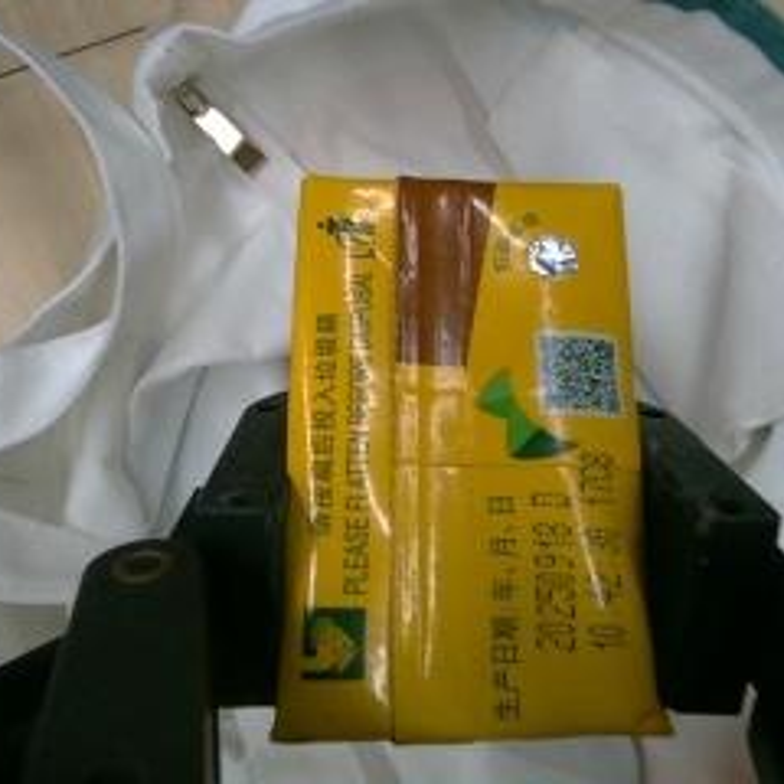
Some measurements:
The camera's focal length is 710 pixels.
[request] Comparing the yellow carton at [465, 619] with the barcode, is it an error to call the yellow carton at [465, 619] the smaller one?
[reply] Yes.
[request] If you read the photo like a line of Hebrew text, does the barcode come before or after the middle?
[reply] Before.
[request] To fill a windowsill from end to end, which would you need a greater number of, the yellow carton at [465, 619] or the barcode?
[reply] The barcode.
